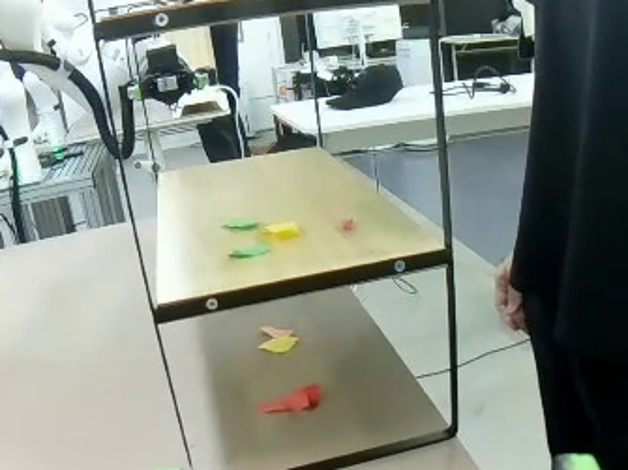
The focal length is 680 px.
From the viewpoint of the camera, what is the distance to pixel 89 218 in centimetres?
244.8

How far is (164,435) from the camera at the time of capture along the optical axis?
1.849 feet

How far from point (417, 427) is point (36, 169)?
2.231m

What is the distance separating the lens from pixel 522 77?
2397mm

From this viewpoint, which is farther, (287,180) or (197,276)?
(287,180)

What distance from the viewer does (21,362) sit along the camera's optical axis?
0.727 m

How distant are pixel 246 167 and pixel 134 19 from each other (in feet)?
1.318

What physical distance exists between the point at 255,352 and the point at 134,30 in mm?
400

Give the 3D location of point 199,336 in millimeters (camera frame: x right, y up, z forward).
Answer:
(-127, -111, 736)

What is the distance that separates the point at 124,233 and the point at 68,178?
4.532 ft

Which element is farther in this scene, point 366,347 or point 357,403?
point 366,347

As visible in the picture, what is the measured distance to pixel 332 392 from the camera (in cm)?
59.7

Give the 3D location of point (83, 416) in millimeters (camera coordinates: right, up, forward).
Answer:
(-221, -171, 603)

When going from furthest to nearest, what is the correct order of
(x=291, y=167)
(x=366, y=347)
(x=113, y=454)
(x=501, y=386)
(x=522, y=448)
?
(x=501, y=386)
(x=522, y=448)
(x=291, y=167)
(x=366, y=347)
(x=113, y=454)

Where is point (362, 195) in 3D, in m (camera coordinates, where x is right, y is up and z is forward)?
(0.044, 0.036, 0.607)

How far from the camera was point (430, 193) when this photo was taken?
3569 millimetres

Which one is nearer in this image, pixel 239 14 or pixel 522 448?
pixel 239 14

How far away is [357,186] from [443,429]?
24.1cm

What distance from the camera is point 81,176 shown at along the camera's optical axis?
2405mm

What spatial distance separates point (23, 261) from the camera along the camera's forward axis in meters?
1.076

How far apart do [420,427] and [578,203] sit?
0.279m

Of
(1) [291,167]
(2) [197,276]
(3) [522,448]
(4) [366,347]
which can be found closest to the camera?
(2) [197,276]

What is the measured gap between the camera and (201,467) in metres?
0.513
